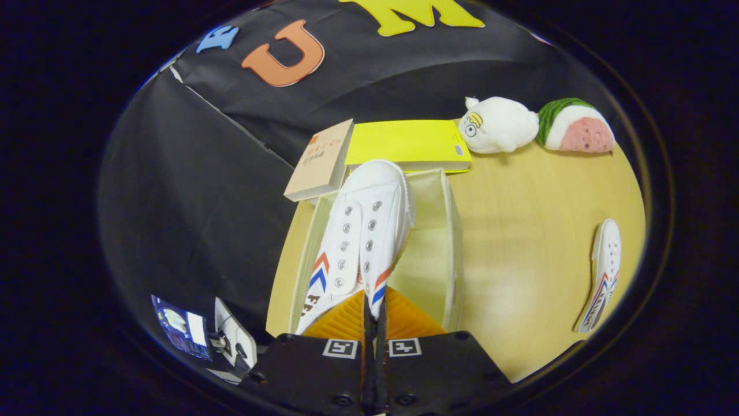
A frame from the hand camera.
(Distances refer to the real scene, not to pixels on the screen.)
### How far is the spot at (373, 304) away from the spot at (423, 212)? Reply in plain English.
Approximately 208mm.

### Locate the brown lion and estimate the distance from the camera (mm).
I can't find the brown lion in this picture.

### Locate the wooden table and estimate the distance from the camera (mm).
(531, 242), 235mm

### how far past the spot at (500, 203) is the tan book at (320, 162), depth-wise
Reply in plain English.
Just about 119mm.

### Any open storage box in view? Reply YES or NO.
YES

